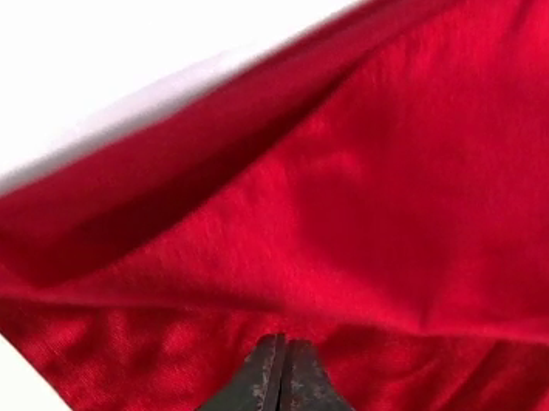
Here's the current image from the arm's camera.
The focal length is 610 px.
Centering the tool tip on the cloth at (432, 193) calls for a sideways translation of 4.9 cm right.
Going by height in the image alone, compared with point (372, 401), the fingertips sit higher.
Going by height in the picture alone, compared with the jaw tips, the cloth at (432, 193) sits higher.
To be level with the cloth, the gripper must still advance 7.5 cm.
